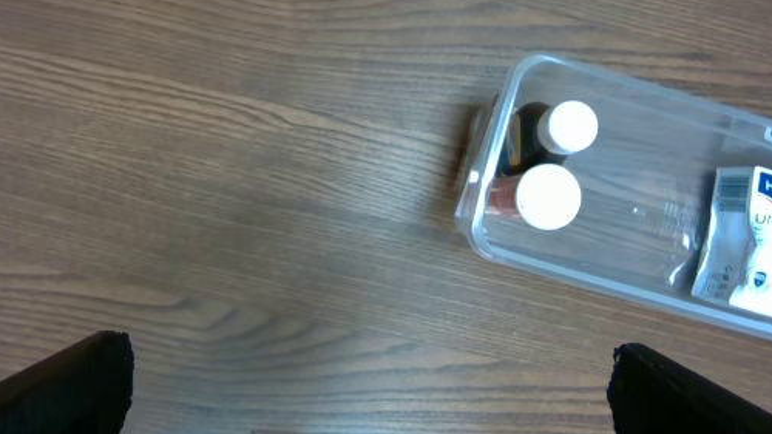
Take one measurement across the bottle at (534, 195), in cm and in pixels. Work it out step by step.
True size ≈ 3.3 cm
Endpoints: (534, 166), (534, 227)
Size in pixels = 227 − 166 = 61 px
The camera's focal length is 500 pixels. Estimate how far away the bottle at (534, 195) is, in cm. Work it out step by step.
Distance from the camera = focal length × true size ÷ size in pixels = 500 × 3.3 ÷ 61 = 27.0 cm
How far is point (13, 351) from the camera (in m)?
0.376
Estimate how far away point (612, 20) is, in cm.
41.9
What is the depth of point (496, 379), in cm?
40.0
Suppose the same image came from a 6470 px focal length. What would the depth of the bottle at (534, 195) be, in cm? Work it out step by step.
Distance from the camera = focal length × true size ÷ size in pixels = 6470 × 3.3 ÷ 61 = 350.0 cm
